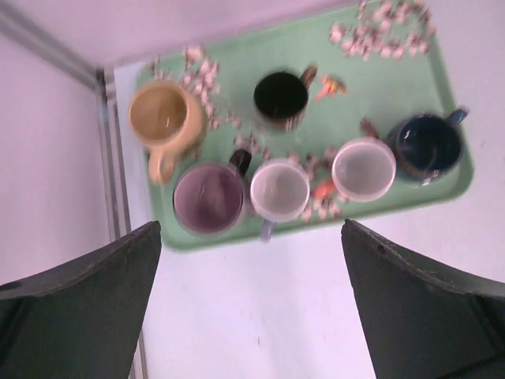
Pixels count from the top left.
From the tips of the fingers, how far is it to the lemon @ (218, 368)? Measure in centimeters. I can't see the lemon here.
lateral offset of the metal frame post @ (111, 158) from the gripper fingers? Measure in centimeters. The lateral offset of the metal frame post @ (111, 158) from the gripper fingertips is 24.0 cm to the left.
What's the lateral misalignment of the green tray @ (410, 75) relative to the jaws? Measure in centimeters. I need to move sideways to line up with the green tray @ (410, 75), and the move is 22.5 cm to the right.
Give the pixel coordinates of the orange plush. I don't see an orange plush.
